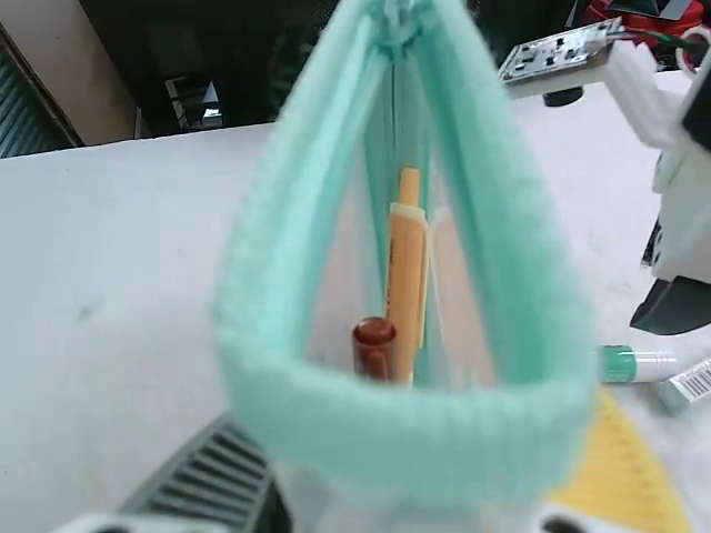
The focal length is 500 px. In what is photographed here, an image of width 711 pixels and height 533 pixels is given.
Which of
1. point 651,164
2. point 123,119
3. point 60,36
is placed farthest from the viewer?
point 123,119

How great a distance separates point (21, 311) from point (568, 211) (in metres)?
0.387

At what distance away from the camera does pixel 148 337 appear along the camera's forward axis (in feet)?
1.022

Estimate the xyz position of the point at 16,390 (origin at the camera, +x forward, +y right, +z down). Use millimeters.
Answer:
(290, -196, 72)

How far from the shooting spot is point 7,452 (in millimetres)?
263

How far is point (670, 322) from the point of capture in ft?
0.618

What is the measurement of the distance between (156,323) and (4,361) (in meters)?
0.090

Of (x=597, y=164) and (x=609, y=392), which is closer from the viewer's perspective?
(x=609, y=392)

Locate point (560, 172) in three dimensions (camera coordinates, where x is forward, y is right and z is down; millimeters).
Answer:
(405, 166, -75)

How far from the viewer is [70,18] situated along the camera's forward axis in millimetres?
1027

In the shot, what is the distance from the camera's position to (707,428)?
9.80 inches

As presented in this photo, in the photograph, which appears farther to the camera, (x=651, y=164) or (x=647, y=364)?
(x=651, y=164)

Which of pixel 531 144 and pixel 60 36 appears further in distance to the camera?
pixel 60 36

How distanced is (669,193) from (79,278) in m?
0.353

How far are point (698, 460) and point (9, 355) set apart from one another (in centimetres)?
38.3

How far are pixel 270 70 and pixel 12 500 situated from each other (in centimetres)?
48.5

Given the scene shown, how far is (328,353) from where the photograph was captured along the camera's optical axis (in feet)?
0.966

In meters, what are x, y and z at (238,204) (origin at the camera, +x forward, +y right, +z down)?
(0.401, -0.093, -0.049)

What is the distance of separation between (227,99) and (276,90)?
0.070 metres

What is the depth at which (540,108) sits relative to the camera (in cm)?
48.1

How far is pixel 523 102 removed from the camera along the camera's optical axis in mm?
491

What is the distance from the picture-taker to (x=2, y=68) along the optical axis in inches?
31.70

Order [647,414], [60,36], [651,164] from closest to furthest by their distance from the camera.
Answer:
[647,414]
[651,164]
[60,36]
